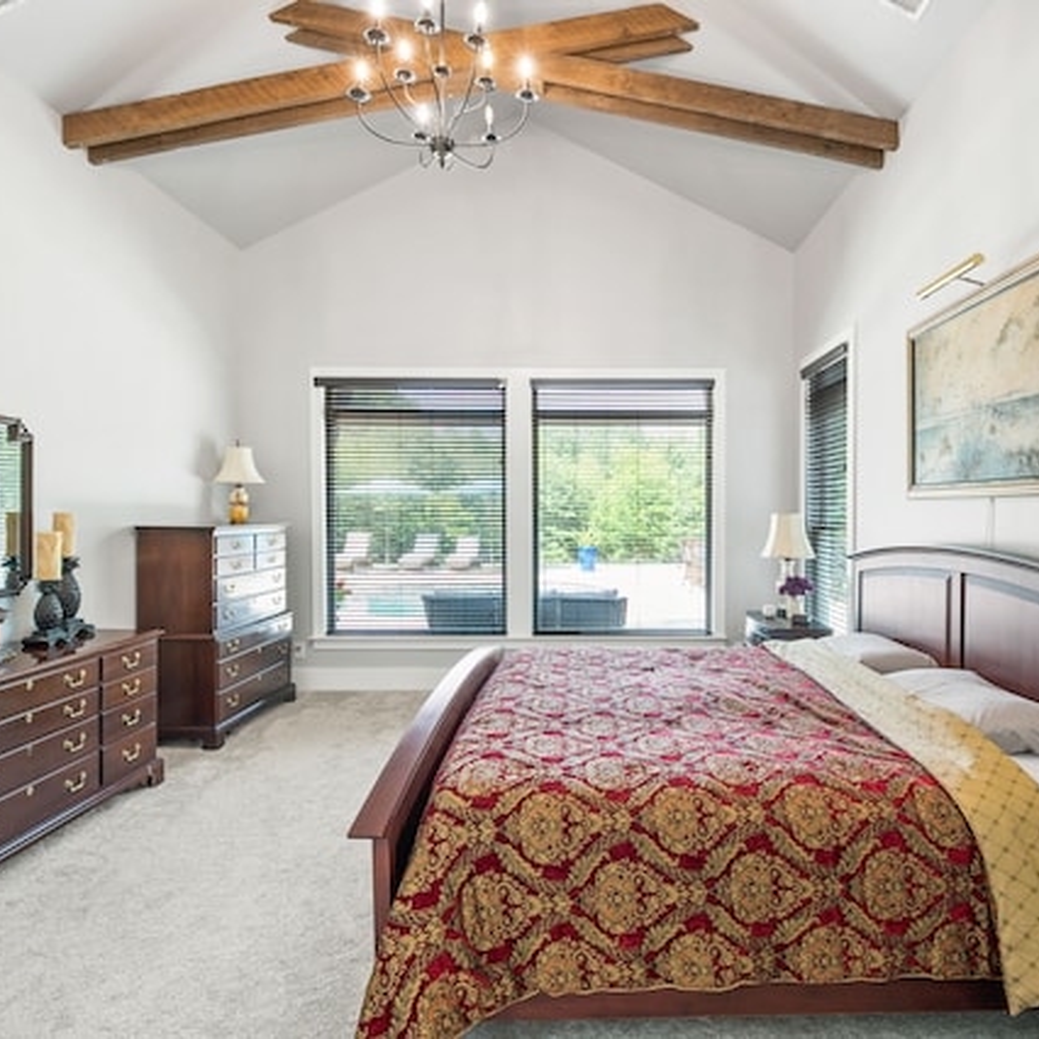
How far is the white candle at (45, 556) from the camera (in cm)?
297.9
